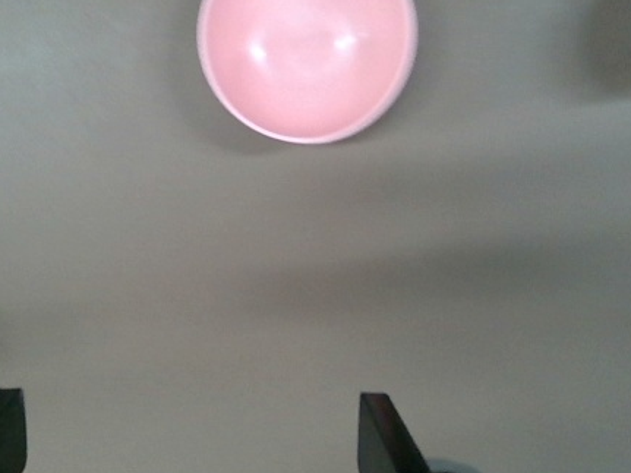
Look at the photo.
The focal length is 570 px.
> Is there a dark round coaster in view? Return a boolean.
False
> Which way, and how far, should the hand shift sideways to be centered on the pink bowl @ (x=306, y=35) in m?
0.06 right
